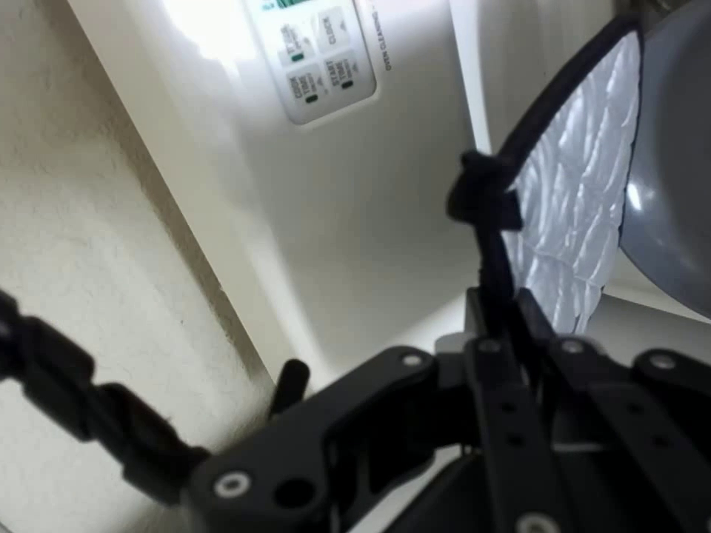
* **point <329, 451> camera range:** 9.5 cm
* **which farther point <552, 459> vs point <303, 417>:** point <303, 417>
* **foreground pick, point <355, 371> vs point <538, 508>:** point <538, 508>
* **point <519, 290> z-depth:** 16.1 cm
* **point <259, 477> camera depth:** 8.7 cm
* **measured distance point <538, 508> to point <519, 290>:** 9.8 cm
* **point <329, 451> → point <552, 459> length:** 3.7 cm
